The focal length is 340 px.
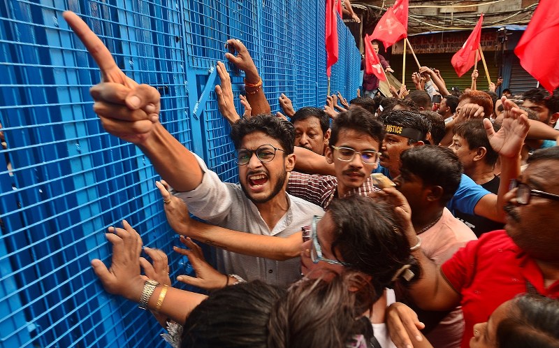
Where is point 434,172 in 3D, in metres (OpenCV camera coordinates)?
(0.77, -0.01, 1.70)

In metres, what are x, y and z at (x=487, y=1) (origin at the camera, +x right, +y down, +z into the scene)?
(7.67, -6.35, 12.55)

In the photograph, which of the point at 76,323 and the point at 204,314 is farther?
the point at 76,323

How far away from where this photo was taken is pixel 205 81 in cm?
176

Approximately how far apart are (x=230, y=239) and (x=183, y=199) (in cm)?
28

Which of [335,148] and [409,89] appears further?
[409,89]

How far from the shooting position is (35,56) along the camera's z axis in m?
0.88

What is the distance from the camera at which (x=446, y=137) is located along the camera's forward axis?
3.81 m

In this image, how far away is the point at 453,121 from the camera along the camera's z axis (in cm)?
388

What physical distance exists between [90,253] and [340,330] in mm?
798

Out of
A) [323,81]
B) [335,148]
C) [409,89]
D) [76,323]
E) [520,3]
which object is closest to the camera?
[76,323]

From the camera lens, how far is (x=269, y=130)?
1.64 metres

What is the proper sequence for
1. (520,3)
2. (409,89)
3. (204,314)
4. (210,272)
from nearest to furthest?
(204,314), (210,272), (520,3), (409,89)

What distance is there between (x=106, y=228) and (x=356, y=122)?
1.39 m

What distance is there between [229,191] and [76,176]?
0.69 m

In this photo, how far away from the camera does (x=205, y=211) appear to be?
4.55 feet

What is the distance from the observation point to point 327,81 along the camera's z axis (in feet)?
18.2

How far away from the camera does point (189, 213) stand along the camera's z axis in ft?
5.28

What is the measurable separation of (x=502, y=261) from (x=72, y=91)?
5.12ft

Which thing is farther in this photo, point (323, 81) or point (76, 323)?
point (323, 81)

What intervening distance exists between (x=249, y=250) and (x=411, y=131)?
161cm

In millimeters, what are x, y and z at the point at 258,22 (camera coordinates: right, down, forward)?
(-150, -1064, 2395)

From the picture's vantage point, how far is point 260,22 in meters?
2.45
